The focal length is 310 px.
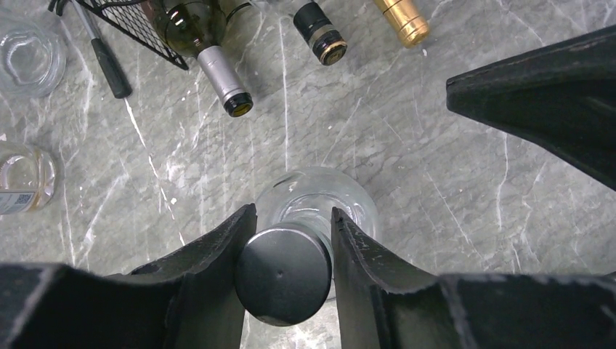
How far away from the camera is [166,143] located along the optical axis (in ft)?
1.232

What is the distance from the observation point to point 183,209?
0.369m

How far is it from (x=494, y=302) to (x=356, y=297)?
46mm

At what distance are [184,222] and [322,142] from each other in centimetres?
18.7

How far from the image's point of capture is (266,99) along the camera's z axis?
0.359m

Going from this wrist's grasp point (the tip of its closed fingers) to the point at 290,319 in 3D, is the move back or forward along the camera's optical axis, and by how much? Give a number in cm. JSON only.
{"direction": "back", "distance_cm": 4.6}

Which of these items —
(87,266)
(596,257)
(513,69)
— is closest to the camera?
(513,69)

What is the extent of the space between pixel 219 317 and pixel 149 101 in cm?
36.6

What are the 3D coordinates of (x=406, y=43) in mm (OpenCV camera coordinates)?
(97, -130, 306)

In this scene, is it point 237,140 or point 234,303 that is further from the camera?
point 237,140

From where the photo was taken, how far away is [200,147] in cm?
36.9

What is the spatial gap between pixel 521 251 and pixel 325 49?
27.7cm

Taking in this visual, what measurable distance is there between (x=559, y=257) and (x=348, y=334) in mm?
326

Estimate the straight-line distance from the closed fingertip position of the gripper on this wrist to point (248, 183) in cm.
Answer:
21.8

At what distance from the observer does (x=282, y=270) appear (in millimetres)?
104

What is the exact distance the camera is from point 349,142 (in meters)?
0.343

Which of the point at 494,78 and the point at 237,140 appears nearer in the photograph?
the point at 494,78

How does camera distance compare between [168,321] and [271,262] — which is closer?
[168,321]

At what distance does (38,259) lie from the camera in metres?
0.395

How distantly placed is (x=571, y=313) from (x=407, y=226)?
0.312m

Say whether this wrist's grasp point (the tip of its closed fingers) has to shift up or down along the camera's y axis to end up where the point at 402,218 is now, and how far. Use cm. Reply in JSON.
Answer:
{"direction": "down", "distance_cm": 2.7}

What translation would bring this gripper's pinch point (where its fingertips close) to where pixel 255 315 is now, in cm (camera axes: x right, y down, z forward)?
(-1.1, 2.9, -4.5)

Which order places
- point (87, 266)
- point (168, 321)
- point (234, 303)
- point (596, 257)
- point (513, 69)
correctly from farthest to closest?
point (87, 266) > point (596, 257) > point (234, 303) > point (513, 69) > point (168, 321)

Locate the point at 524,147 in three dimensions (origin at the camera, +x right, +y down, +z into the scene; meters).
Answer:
(0.221, -0.029, 0.317)

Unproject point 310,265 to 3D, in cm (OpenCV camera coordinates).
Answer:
(0.1, 2.9, 10.3)

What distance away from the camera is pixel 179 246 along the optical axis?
368 mm

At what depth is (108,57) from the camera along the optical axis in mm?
381
